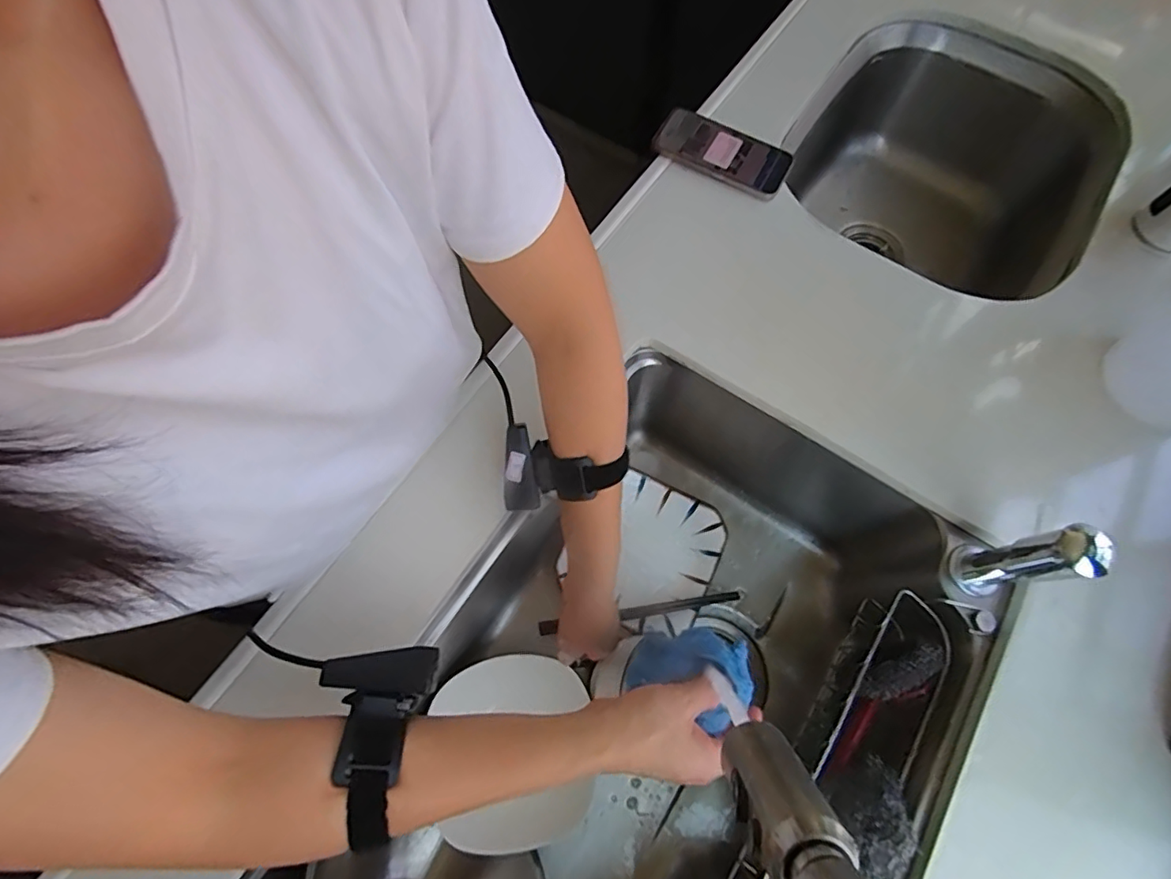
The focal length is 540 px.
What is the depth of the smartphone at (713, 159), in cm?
64.0
